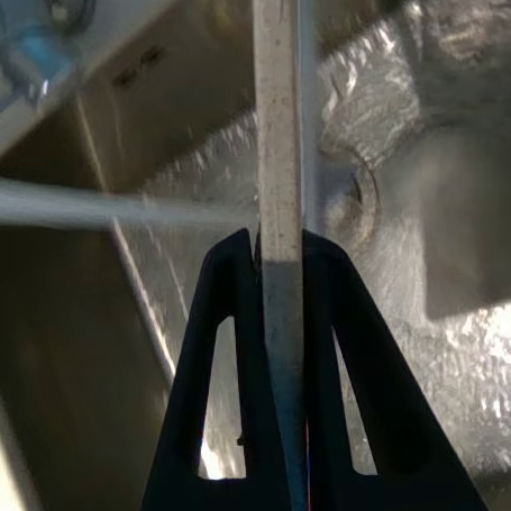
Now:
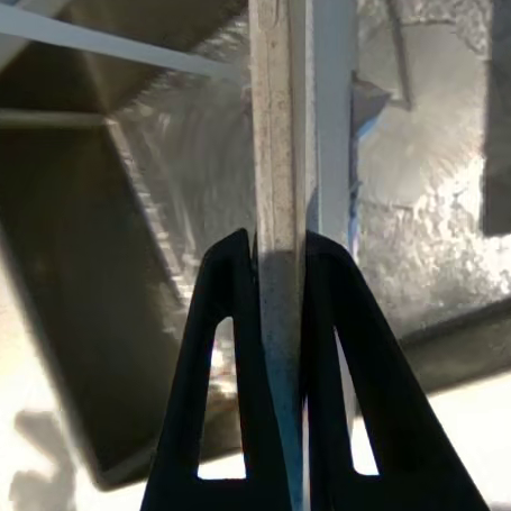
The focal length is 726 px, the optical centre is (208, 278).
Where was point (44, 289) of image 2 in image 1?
[27, 408]
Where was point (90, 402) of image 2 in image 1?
out of view
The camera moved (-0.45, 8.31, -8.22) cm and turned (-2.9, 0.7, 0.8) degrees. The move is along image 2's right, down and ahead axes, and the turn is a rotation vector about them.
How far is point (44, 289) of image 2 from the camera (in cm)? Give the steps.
In image 1: (27, 408)
Lens distortion: small
Without the rotation = (27, 408) rotated by (2.9, -0.7, -0.8) degrees = (21, 373)
Disparity in y = 373 - 289 = 84 px
Pixels from centre = 373 - 278 = 95 px
Depth = (focal length × move down - pixels from centre × move ahead) / disparity = (726 × 8.31 - 95 × (-8.22)) / 84 = (6033.06 - (-780.9)) / 84 = 6813.96 / 84 = 81.1 cm
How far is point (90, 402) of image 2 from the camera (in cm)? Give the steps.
In image 1: out of view, so can't triangulate
Estimated depth ≈ 78.8 cm
